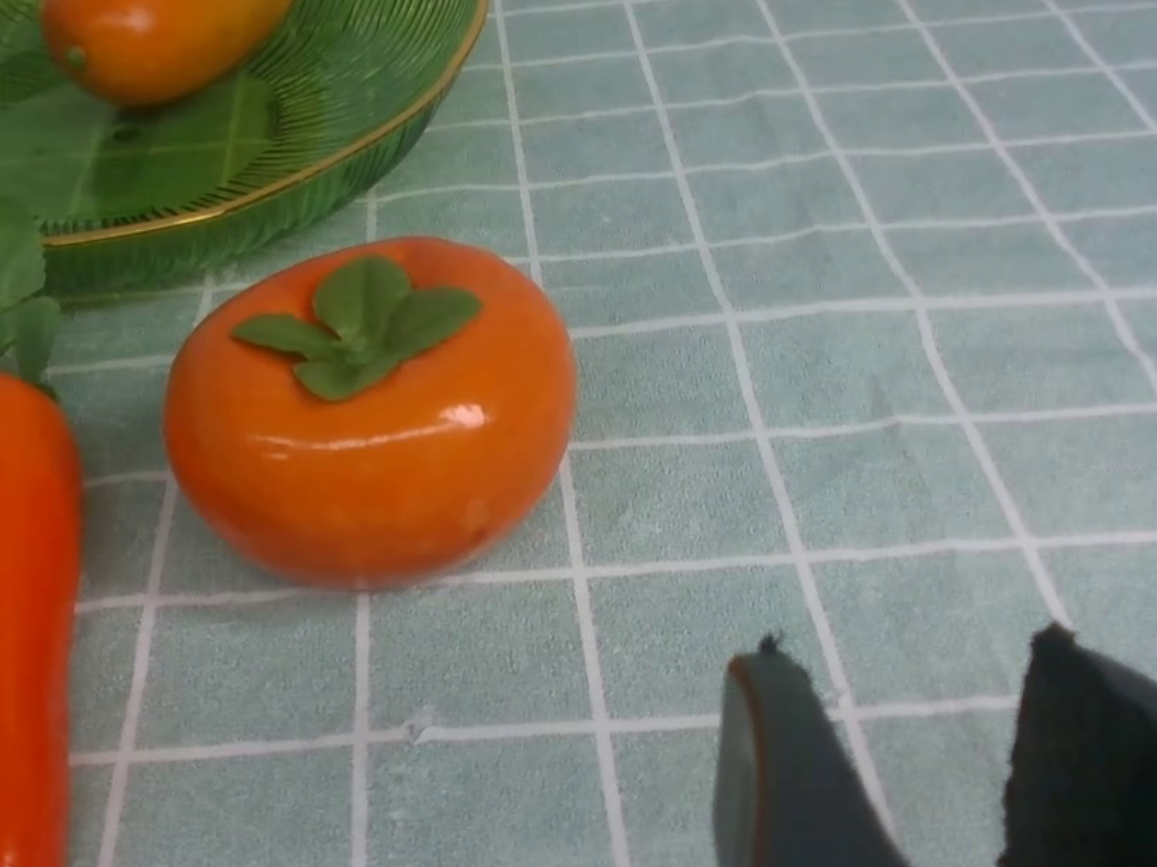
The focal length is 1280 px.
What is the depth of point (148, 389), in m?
0.336
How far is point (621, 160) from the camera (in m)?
0.400
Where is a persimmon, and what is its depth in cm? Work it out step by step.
Location: (374, 382)
Endpoints: (178, 482), (572, 351)
Span in the image = sqrt((572 - 178)^2 + (482 - 351)^2) = 415 px
True span ≈ 8.7 cm
Distance from the camera = focal length * true span / span in the image = 1280 * 8.7 / 415 = 26.8 cm
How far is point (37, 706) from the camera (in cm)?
23.6
